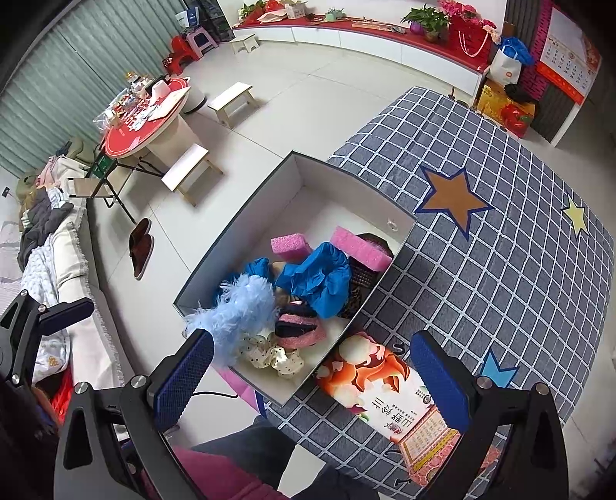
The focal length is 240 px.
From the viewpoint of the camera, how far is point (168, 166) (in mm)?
1166

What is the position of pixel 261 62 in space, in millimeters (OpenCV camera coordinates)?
(-448, -1823, 1553)

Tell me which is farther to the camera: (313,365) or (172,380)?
(313,365)

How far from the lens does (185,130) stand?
3.508 feet

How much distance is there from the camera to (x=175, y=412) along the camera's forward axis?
2.63 inches

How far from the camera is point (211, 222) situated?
3.618 feet

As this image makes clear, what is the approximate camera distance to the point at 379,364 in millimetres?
256

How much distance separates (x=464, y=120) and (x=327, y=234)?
0.441 metres

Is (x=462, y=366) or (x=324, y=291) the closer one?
(x=462, y=366)

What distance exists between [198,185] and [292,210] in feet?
3.505

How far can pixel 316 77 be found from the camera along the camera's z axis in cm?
130.2

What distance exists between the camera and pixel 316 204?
0.392m

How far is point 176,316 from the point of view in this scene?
3.306ft

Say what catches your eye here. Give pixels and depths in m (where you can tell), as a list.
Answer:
- checked bench (519,245)
- box (293,173): 0.354 m

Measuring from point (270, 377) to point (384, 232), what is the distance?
0.898 feet

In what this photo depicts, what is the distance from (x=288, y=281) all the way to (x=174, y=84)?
156.3 cm

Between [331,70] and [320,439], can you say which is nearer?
[320,439]

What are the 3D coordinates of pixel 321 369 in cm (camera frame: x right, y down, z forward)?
(1.3, 12.9, 26.8)
